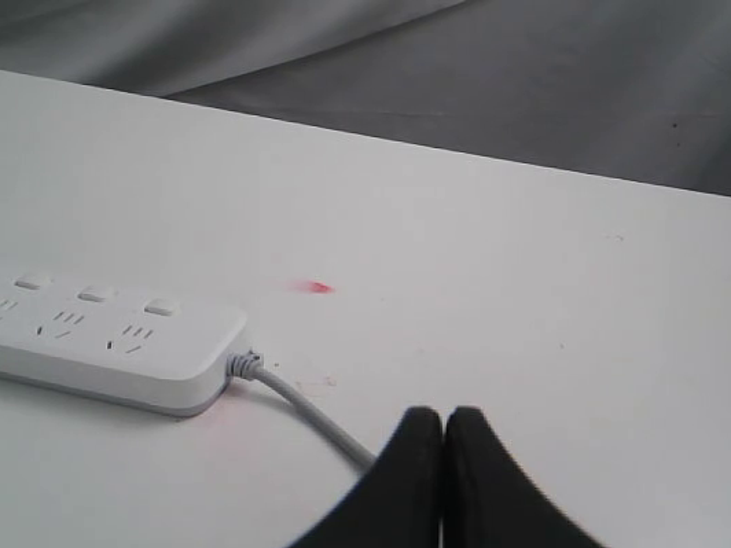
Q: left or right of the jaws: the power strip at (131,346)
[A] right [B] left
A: [B] left
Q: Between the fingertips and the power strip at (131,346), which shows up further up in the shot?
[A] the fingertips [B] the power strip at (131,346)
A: [B] the power strip at (131,346)
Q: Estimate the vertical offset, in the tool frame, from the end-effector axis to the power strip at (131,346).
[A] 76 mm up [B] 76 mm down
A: [B] 76 mm down
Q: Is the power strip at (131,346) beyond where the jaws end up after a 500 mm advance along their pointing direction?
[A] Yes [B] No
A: [B] No
